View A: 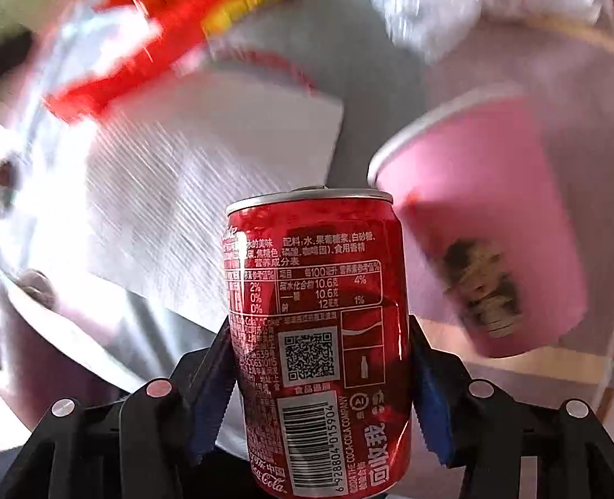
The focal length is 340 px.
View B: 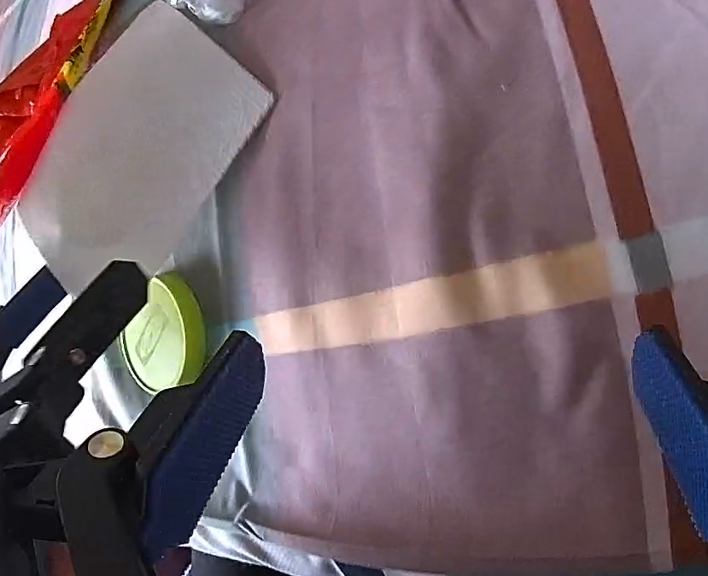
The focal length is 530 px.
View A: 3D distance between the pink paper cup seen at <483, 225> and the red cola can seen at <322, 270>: 5.5 cm
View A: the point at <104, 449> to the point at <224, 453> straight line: 13.3 cm
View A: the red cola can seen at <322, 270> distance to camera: 8.4 cm
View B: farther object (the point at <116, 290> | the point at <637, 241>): The point at <116, 290>
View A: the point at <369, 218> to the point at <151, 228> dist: 12.8 cm
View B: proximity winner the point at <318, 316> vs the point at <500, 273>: The point at <500, 273>
